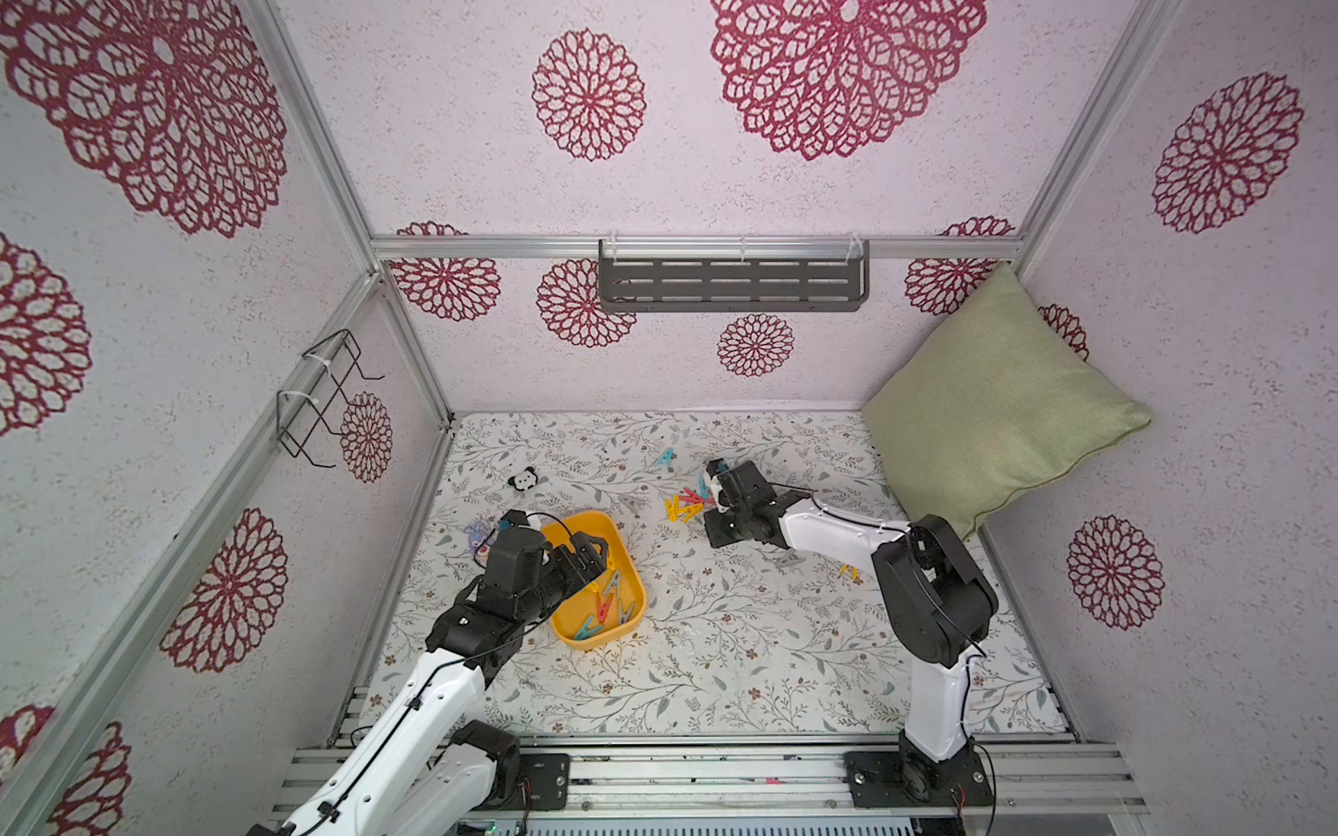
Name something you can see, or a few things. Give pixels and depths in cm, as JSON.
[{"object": "black white plush toy", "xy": [522, 481], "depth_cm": 109.0}, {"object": "green pillow", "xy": [998, 401], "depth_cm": 86.5}]
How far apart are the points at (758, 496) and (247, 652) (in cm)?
73.7
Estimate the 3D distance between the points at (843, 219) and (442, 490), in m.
0.956
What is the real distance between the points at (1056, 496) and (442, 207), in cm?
116.8
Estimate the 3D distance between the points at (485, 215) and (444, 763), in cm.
85.2
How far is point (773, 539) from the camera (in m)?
0.733
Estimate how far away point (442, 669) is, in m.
0.518
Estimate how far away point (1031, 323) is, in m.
0.909
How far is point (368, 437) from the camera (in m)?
0.978
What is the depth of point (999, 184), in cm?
89.5
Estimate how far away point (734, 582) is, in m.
0.967
